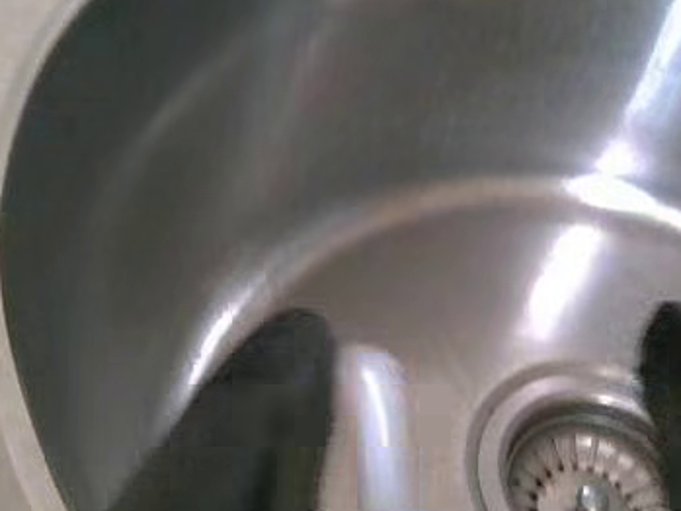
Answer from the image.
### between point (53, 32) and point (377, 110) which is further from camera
point (377, 110)

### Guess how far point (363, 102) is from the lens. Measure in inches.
13.4

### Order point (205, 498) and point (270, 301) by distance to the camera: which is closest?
point (205, 498)

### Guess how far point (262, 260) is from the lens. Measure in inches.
14.0

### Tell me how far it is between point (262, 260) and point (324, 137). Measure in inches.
2.4

